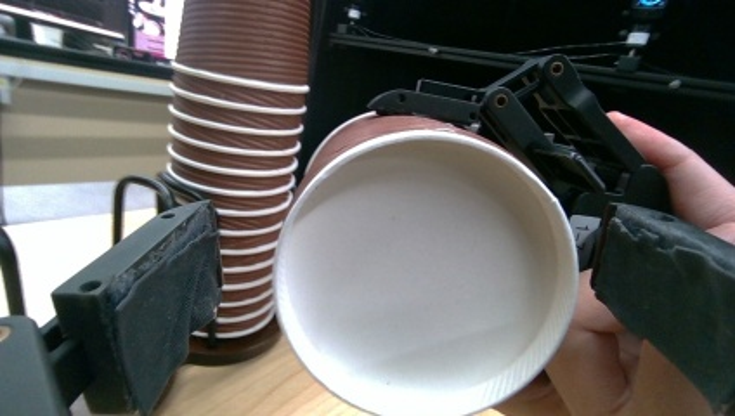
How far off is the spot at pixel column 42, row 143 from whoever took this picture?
Maybe 1.25 m.
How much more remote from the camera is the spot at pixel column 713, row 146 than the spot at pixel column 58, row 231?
Looks like 0.43 m.
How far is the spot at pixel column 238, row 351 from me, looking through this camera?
I'd estimate 0.28 m.
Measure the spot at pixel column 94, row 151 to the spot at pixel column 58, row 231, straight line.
Close to 1.20 m.
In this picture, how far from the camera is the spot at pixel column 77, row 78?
Somewhere near 1.25 m.
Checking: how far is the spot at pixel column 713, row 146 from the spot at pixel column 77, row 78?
1.81 m or so.
